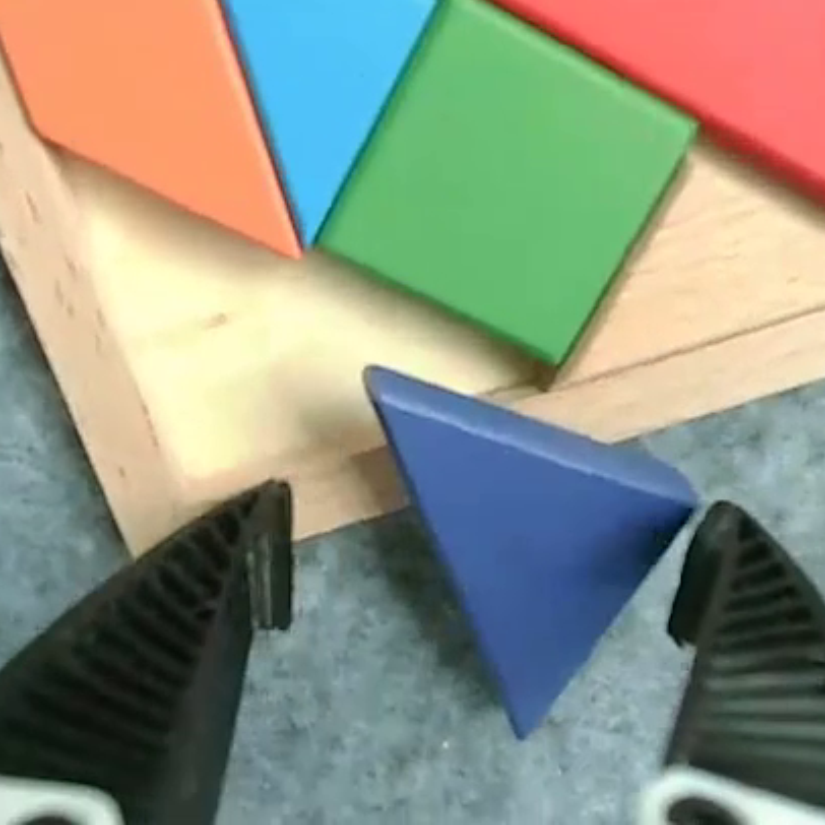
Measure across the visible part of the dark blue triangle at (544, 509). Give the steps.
True span ≈ 3.1 cm
Endpoints: (439, 556), (658, 459)
Span in pixels = √((658 − 439)² + (556 − 459)²) = 240 px
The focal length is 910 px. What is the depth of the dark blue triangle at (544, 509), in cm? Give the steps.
Depth = focal length × true span ÷ span in pixels = 910 × 3.1 ÷ 240 = 11.8 cm
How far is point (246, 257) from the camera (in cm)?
11.9
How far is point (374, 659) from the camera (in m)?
0.14
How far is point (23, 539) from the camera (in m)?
0.13
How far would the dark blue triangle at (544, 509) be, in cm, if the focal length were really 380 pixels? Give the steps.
Depth = focal length × true span ÷ span in pixels = 380 × 3.1 ÷ 240 = 4.9 cm
